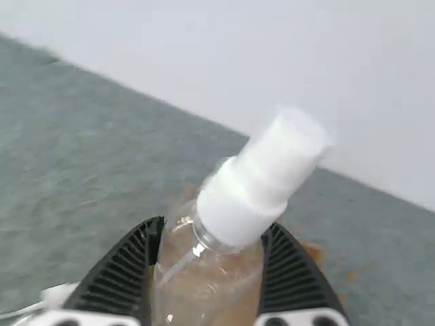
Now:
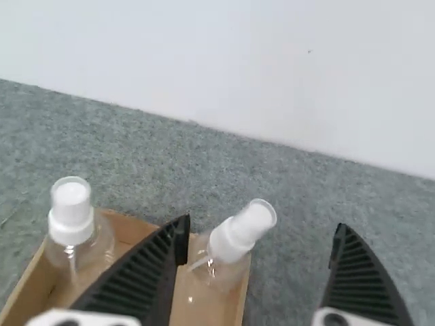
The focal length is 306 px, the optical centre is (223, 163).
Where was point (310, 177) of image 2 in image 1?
[368, 206]
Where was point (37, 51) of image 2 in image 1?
[158, 66]
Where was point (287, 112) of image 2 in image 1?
[354, 145]
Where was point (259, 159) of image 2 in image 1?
[323, 182]
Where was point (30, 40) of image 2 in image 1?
[155, 57]
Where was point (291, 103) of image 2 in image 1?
[360, 138]
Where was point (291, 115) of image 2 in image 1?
[358, 148]
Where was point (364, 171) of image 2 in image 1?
[420, 210]
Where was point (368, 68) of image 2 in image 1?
out of view
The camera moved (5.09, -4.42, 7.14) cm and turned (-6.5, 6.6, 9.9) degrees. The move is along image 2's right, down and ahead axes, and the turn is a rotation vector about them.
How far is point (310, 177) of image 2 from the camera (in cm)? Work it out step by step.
Same point in image 1: (368, 206)
Lens distortion: small
Without the rotation = (368, 206) rotated by (6.5, -6.6, -9.9) degrees = (328, 149)
Shift in y = 149 - 177 = -28 px
Pixels from centre = 149 - 163 = -14 px
Depth = (focal length * move down - pixels from centre * move ahead) / shift = (306 * (-4.42) - (-14) * 7.14) / (-28) = (-1352.52 - (-99.96)) / (-28) = -1252.56 / (-28) = 44.7 cm
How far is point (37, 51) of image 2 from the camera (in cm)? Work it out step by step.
Same point in image 1: (158, 66)
Lens distortion: small
Without the rotation = (158, 66) rotated by (6.5, -6.6, -9.9) degrees = (96, 39)
Shift in x = 96 - 37 = 59 px
Pixels from centre = 96 - 223 = -127 px
Depth = (focal length * move right - pixels from centre * move ahead) / shift = (306 * 5.09 - (-127) * 7.14) / 59 = (1557.54 - (-906.78)) / 59 = 2464.32 / 59 = 41.8 cm
